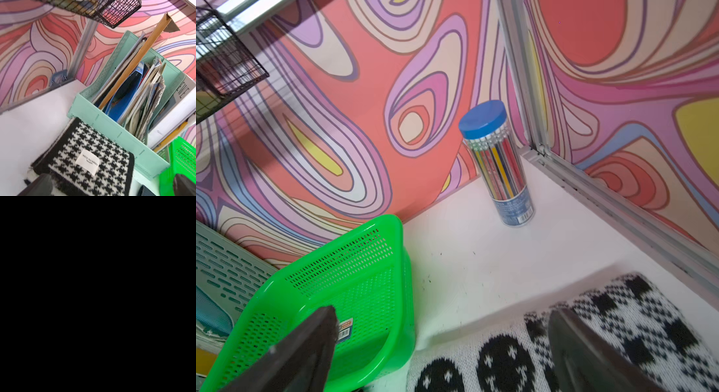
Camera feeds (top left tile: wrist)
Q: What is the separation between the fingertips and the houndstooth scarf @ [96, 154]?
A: ~22.5 centimetres
